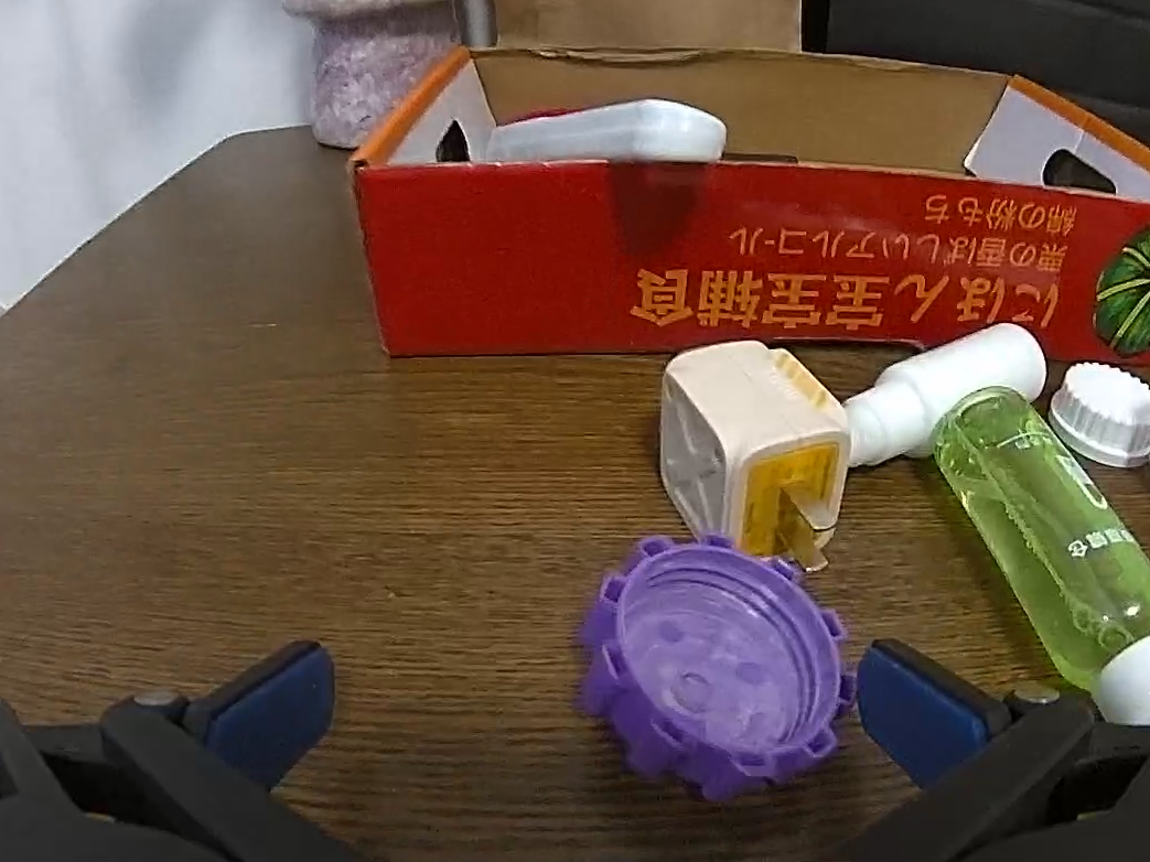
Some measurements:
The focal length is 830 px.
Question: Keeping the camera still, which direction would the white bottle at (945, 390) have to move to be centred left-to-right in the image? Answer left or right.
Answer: left

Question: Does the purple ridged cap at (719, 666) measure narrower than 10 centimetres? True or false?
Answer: True

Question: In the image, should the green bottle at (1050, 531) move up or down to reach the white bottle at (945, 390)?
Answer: up

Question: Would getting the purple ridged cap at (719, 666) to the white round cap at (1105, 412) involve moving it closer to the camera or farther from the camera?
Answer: farther

